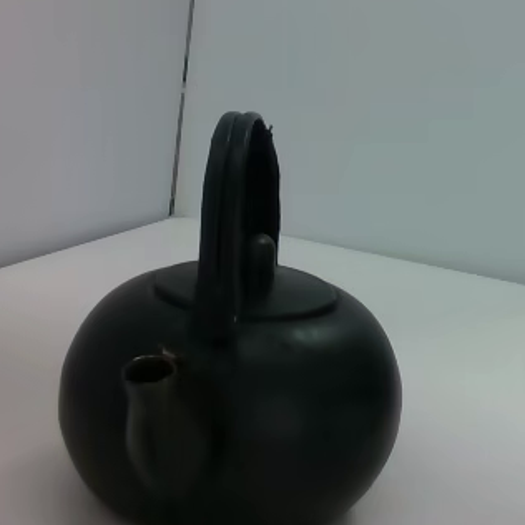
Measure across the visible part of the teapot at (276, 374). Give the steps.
Physical span ≈ 12.2 cm
Edges: (133, 278), (389, 451)
Span in pixels = √((389 − 133)² + (451 − 278)²) = 309 px
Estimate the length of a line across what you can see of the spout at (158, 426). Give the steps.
Physical span ≈ 2.3 cm
Edges: (127, 428), (202, 424)
Span in pixels = √((202 − 127)² + (428 − 424)²) = 75 px
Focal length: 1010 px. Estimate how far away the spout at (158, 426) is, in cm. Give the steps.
Distance = focal length × physical span / span in pixels = 1010 × 2.3 / 75 = 31.0 cm
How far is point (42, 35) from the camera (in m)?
0.709
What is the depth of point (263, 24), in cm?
87.2
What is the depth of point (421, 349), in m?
0.633
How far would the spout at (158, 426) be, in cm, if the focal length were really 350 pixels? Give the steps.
Distance = focal length × physical span / span in pixels = 350 × 2.3 / 75 = 10.7 cm
